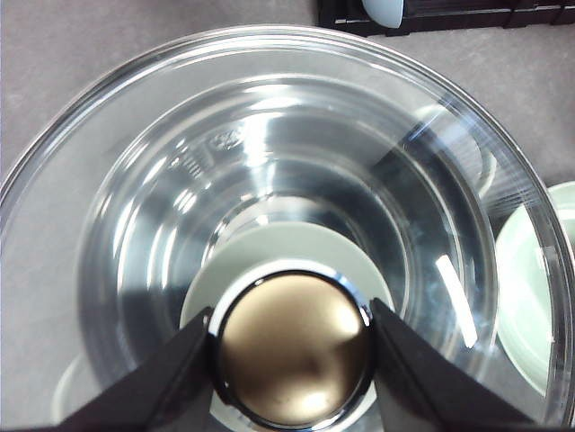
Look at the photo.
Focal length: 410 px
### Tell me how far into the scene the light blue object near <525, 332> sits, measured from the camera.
37.6 centimeters

